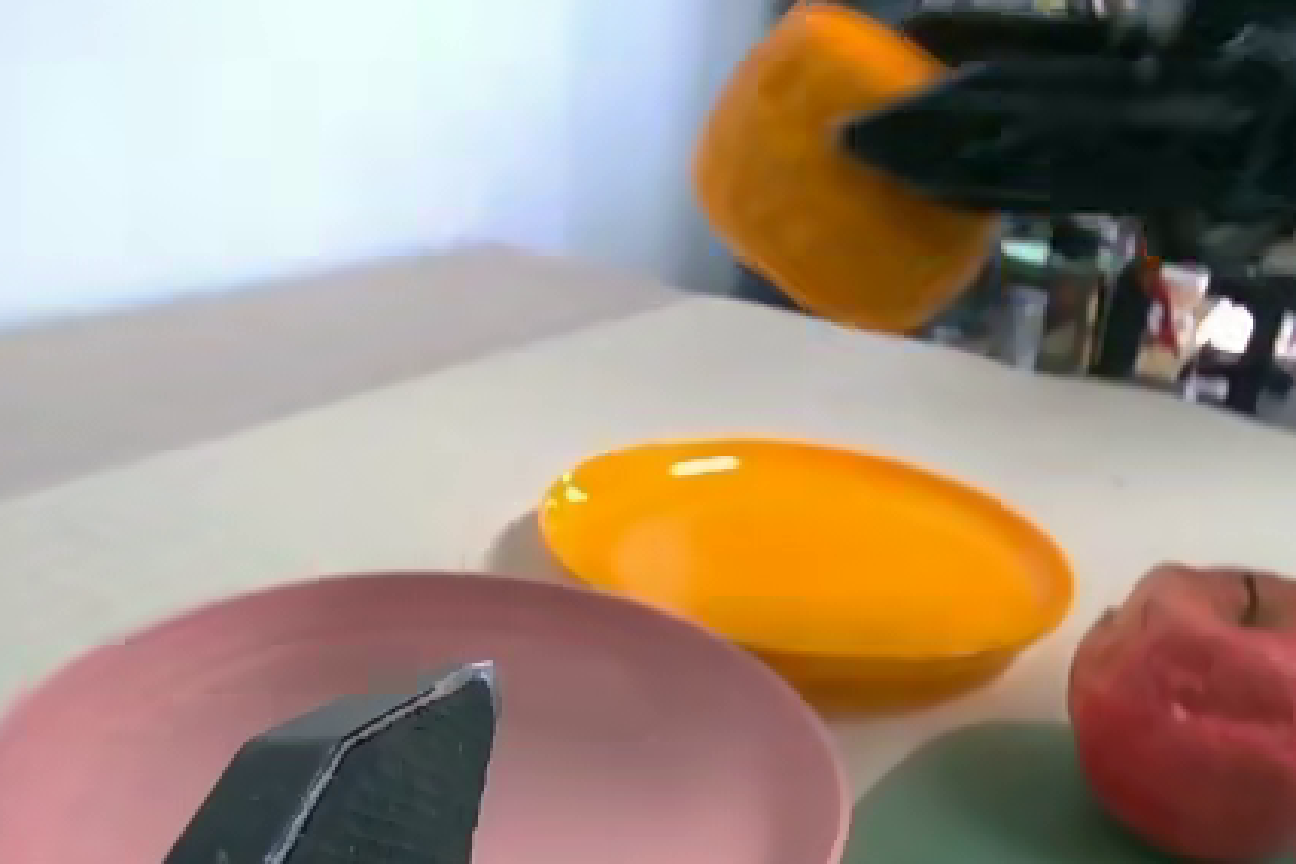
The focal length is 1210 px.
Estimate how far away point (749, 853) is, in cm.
29.3
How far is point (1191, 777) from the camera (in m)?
0.302
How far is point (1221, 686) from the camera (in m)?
0.295
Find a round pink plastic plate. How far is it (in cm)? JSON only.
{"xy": [661, 832], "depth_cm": 30.1}
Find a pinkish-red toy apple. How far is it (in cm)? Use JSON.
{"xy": [1203, 679], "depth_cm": 29.6}
